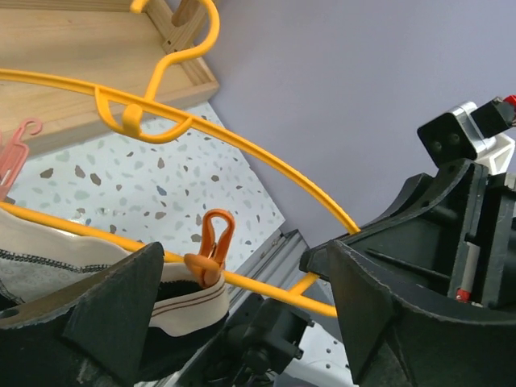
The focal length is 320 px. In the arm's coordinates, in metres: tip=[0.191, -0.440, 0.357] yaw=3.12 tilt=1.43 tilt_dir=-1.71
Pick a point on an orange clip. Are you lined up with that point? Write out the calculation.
Orange clip: pixel (205, 265)
Where the gripper would land, going straight down: (209, 264)
Error right in the picture ~ -0.002 m
Error up in the picture ~ -0.001 m
Picture right, in the arm's axes = (cos(yaw), sin(yaw)) = (cos(3.12), sin(3.12)) = (-1.000, 0.022)
Picture up, in the arm's axes = (-sin(yaw), cos(yaw)) = (-0.022, -1.000)
Move = error right * picture right + error up * picture up = -0.002 * (-1.000, 0.022) + (-0.001) * (-0.022, -1.000) = (0.002, 0.001) m
Goal = tip + move = (0.191, -0.440) + (0.002, 0.001) = (0.193, -0.439) m
Distance to move = sqrt(0.002**2 + 0.001**2) = 0.002 m
Lined up (within 0.02 m)? 0.002 < 0.02, so yes
